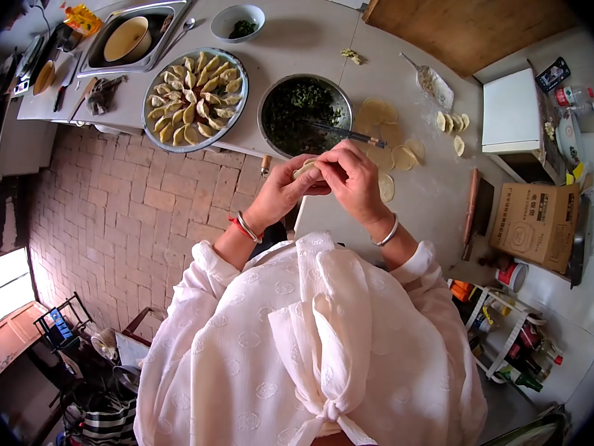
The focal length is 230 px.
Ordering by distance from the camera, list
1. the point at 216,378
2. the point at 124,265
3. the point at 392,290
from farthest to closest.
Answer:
the point at 124,265, the point at 392,290, the point at 216,378

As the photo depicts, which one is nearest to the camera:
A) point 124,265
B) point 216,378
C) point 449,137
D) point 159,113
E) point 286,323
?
point 216,378

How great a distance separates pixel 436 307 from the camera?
289mm

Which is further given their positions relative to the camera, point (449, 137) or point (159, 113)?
point (449, 137)

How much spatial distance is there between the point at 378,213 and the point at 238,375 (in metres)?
0.271

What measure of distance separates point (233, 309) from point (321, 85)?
52.2cm

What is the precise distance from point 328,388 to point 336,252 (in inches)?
7.14

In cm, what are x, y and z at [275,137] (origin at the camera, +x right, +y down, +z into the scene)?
(-5.0, -20.5, 52.0)

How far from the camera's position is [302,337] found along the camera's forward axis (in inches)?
7.27

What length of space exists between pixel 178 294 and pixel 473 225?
0.853 meters

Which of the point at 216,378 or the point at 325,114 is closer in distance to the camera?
the point at 216,378

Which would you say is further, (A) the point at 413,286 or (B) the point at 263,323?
(A) the point at 413,286

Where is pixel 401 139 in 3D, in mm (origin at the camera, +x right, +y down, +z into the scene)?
(296, -236, 566)

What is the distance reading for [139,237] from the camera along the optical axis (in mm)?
1275

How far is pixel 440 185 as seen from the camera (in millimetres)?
606

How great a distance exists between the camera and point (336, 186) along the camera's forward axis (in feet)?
1.011

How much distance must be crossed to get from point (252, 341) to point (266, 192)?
0.706 feet

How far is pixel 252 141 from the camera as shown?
0.545 m

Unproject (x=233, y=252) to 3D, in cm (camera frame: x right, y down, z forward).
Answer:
(-10.2, 4.7, 35.4)

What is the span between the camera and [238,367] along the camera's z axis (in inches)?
6.79

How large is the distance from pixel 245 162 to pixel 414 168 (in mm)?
917

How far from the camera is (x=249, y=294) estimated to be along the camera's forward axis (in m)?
0.239

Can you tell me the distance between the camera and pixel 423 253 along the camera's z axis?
325 mm
